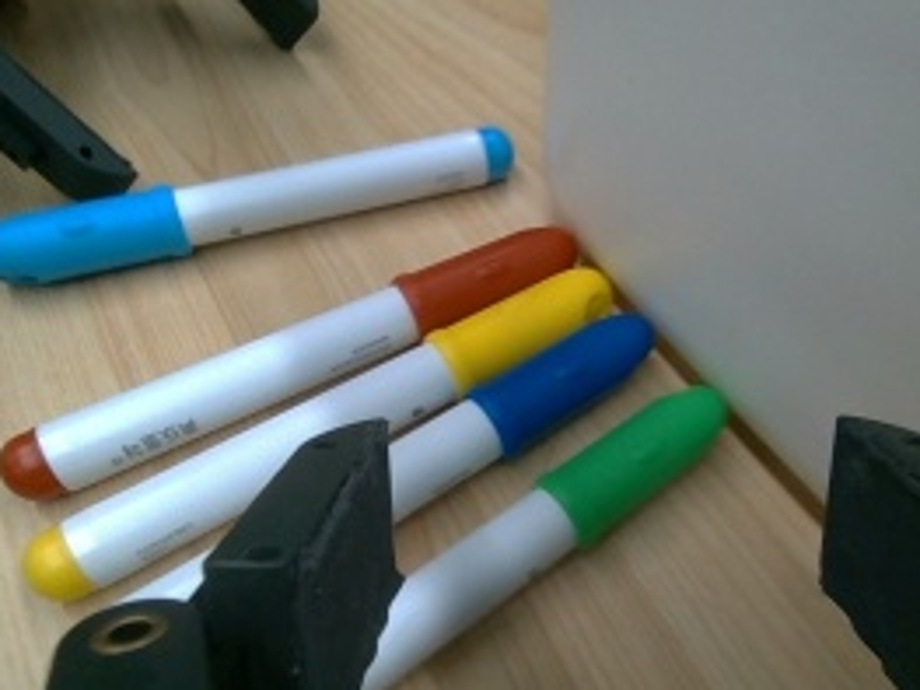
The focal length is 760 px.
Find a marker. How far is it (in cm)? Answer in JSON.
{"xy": [145, 422], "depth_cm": 15.7}
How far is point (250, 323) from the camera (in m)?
0.188
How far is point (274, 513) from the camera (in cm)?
7.5
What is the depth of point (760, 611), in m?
0.158
